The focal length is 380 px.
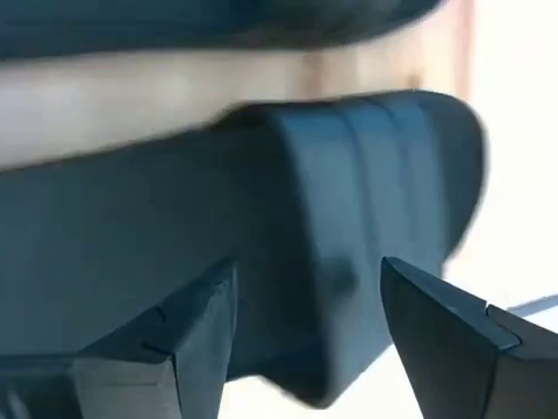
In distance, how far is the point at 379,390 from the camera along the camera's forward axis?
8.61 inches

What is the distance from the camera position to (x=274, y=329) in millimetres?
135

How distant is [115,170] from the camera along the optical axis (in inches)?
5.24

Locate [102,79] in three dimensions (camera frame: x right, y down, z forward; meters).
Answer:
(-0.066, -0.048, 0.141)

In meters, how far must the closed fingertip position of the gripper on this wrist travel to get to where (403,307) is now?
0.026

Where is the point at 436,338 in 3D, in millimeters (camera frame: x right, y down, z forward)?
(32, 26, 76)

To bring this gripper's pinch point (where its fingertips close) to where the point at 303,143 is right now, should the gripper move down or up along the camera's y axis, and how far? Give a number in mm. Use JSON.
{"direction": "up", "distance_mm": 38}

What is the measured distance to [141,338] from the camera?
2.49 inches

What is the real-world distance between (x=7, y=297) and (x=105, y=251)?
0.108 feet

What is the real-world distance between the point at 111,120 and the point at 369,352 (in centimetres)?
12.7

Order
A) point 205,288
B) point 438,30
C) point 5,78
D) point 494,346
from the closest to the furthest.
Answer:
point 494,346 < point 205,288 < point 5,78 < point 438,30

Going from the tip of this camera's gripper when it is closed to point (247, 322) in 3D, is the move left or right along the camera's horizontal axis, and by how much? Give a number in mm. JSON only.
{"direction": "left", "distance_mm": 23}

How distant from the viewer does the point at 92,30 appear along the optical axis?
127mm

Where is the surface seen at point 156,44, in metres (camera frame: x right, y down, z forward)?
(-0.047, -0.063, 0.145)

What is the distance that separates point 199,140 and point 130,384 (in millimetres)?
102

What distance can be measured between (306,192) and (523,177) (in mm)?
231

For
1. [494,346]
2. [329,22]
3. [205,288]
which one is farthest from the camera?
[329,22]

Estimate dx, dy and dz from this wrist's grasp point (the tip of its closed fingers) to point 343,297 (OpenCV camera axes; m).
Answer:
(0.009, 0.010, 0.013)

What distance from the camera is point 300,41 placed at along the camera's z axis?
170 millimetres

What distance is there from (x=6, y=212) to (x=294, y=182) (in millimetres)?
95

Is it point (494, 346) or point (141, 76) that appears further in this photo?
point (141, 76)

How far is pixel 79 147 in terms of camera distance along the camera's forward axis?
0.139 m

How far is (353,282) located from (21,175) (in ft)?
0.379

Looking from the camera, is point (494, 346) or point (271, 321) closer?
point (494, 346)

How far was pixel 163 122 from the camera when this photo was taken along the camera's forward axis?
152 mm

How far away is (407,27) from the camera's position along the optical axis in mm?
209

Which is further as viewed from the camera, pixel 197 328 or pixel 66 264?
pixel 66 264
